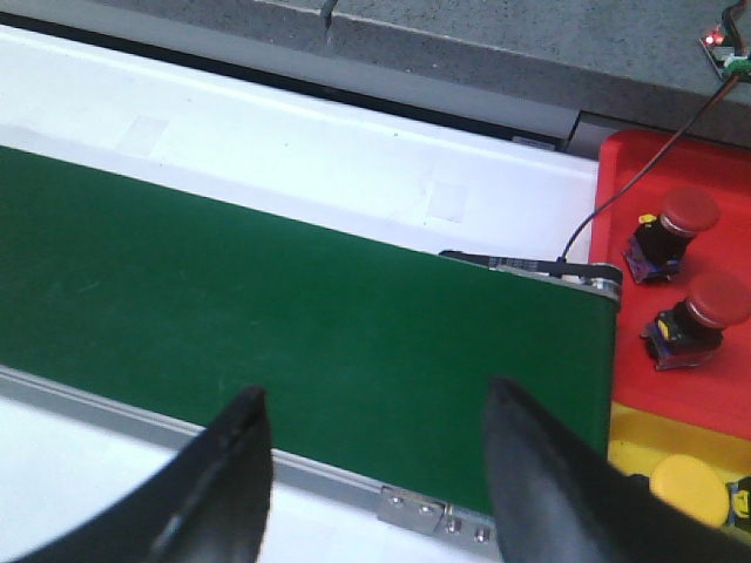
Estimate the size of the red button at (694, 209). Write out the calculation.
Actual span ≈ 3.7 cm
Edge pixels: (663, 209), (718, 209)
Span in pixels = 718 - 663 = 55 px
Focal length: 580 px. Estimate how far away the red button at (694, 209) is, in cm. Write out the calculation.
Distance from the camera = focal length * actual span / span in pixels = 580 * 3.7 / 55 = 39.0 cm
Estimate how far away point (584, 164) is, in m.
0.520
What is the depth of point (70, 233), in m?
0.375
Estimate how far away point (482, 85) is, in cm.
48.4
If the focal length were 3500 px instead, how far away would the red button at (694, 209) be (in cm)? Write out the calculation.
Distance from the camera = focal length * actual span / span in pixels = 3500 * 3.7 / 55 = 235.5 cm
